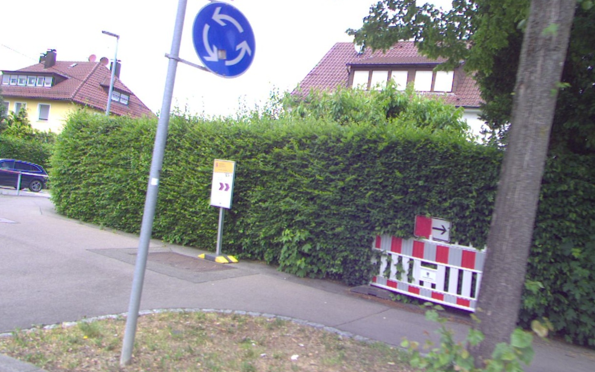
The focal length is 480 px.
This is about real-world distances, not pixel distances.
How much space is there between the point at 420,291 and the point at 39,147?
31.9 meters

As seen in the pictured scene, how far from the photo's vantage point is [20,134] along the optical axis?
35.4 meters

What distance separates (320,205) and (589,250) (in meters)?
4.13

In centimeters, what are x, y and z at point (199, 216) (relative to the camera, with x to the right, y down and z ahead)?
(-192, 58, 971)

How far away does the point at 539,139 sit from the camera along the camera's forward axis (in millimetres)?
2995

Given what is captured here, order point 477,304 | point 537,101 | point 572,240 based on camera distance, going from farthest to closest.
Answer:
point 477,304
point 572,240
point 537,101

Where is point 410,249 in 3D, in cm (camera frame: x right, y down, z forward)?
(175, 95, 727)

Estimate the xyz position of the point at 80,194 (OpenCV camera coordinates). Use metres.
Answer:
(-5.40, 0.22, 12.46)

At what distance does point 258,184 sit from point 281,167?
608 millimetres

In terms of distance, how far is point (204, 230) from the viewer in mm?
9847

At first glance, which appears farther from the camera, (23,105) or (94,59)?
(94,59)

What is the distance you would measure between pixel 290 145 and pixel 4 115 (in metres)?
33.9

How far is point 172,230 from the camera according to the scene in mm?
10443

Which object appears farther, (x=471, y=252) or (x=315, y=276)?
(x=315, y=276)

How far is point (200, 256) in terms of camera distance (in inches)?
355

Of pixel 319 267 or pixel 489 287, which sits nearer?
pixel 489 287

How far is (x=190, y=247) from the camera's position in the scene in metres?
10.2

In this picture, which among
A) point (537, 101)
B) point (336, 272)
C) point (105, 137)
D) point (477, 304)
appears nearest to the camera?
point (537, 101)

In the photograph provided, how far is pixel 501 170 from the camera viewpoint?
10.4ft

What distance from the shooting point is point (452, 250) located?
680cm

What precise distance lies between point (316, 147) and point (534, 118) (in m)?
5.51

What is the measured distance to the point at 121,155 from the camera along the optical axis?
37.6 feet

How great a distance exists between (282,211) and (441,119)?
4854mm
